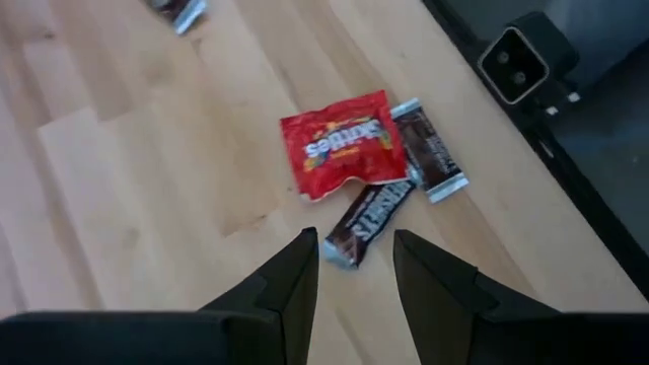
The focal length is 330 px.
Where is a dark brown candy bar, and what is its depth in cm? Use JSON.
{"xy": [361, 224], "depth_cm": 22.1}
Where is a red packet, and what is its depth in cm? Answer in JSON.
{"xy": [341, 138], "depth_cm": 23.0}
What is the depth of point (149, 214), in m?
0.229
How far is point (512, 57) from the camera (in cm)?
22.1
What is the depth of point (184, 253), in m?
0.222
